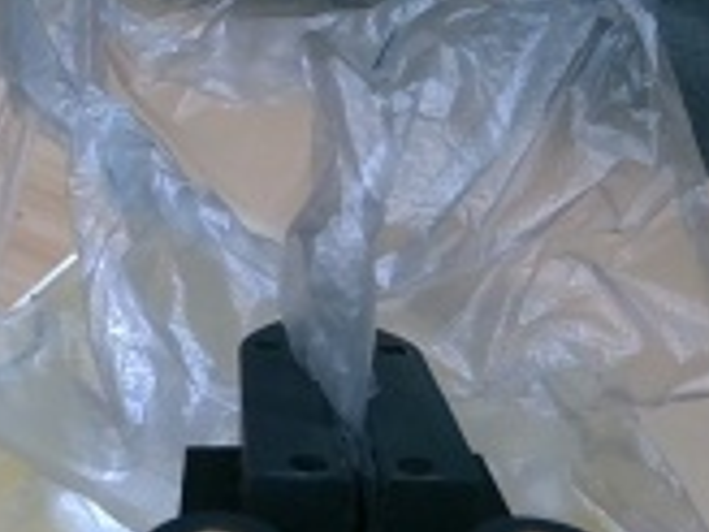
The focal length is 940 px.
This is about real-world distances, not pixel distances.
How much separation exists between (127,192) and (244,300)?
0.079ft

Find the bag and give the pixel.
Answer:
[296, 140]

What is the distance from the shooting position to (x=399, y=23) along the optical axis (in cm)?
15.1

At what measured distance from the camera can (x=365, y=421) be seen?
0.291 feet

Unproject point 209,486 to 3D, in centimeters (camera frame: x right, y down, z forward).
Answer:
(-1.3, 2.0, 8.5)

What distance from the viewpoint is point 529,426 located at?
14.3cm

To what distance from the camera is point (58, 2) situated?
6.24 inches

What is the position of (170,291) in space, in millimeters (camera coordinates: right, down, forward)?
(-27, 4, 136)

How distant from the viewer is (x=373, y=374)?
96mm

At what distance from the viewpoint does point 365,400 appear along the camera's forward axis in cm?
9.2

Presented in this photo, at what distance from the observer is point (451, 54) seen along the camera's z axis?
0.150 metres

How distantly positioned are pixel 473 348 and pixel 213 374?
39 millimetres

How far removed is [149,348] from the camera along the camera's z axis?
136 millimetres

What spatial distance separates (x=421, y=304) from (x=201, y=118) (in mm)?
51

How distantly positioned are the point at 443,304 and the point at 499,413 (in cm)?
1.8
